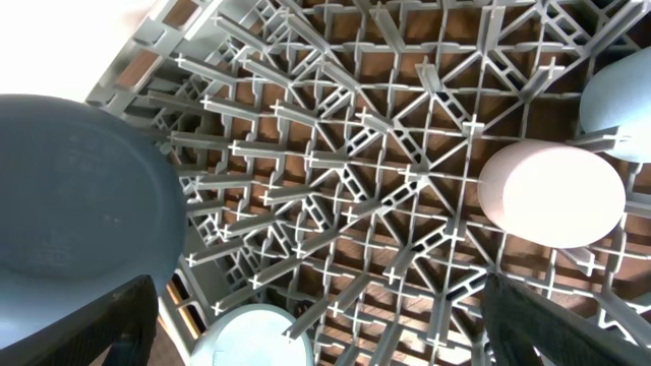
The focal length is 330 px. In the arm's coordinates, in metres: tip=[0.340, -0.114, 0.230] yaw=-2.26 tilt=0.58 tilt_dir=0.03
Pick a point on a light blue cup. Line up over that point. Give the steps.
Light blue cup: pixel (615, 98)
Where the gripper would land: (419, 219)
Error right in the image ≈ 0.124 m
Error up in the image ≈ 0.088 m
Image right, in the arm's axes = (cos(yaw), sin(yaw)) = (cos(-2.26), sin(-2.26)) = (-0.636, -0.772)
Image up, in the arm's axes = (-sin(yaw), cos(yaw)) = (0.772, -0.636)
Move = error right * image right + error up * image up = 0.124 * (-0.636, -0.772) + 0.088 * (0.772, -0.636) = (-0.011, -0.152) m
Target = tip + move = (0.340, -0.114) + (-0.011, -0.152) = (0.329, -0.266) m
Distance to move = sqrt((-0.011)^2 + (-0.152)^2) = 0.152 m
Lined up before the move (within 0.02 m)? 0.152 >= 0.02, so no
